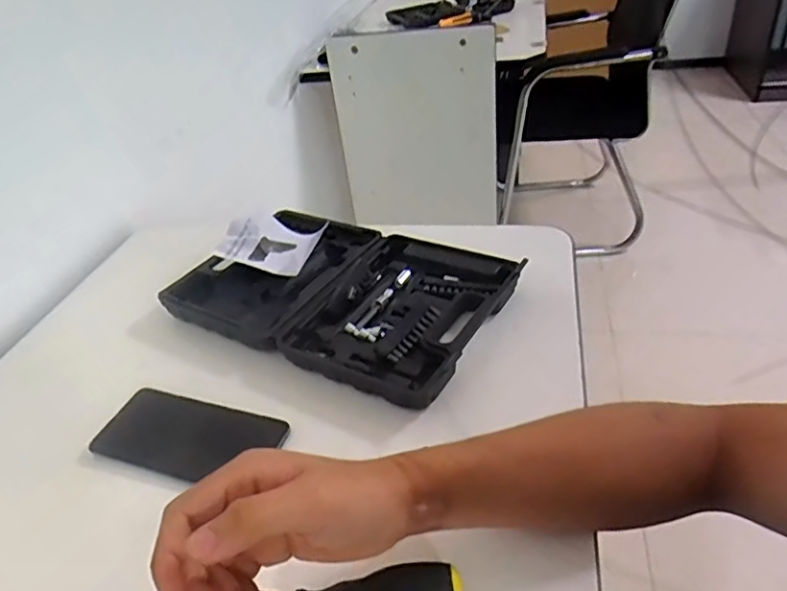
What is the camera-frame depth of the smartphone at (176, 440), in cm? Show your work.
Edge pixels: (120, 409), (281, 447)
Physical span parallel to the image plane ~ 14.4 cm
Span in pixels = sqrt((281 - 120)**2 + (447 - 409)**2) = 165 px
Focal length ~ 580 px
Depth = focal length * physical span / span in pixels = 580 * 14.4 / 165 = 50.6 cm
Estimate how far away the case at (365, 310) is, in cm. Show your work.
Edge pixels: (165, 287), (465, 347)
Physical span parallel to the image plane ~ 33.3 cm
Span in pixels = sqrt((465 - 165)**2 + (347 - 287)**2) = 306 px
Depth = focal length * physical span / span in pixels = 580 * 33.3 / 306 = 63.1 cm
